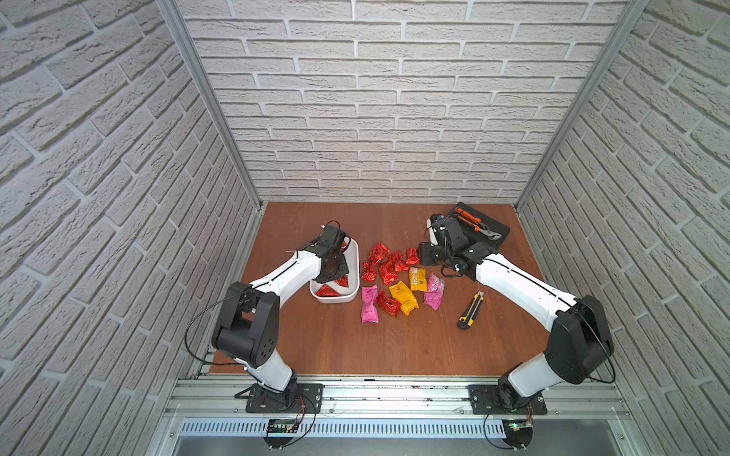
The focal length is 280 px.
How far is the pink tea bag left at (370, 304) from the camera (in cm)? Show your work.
Endpoints: (370, 285), (370, 322)
True span ≈ 11.5 cm
Apparent span = 322 − 285 = 37 px
Distance from the camera = focal length × true span / apparent span = 280 × 11.5 / 37 = 87.0 cm
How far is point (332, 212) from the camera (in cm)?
120.8
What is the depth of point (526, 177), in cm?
115.4
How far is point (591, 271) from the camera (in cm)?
85.7
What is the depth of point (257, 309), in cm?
46.2
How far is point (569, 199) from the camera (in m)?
0.959
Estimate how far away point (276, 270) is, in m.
0.559
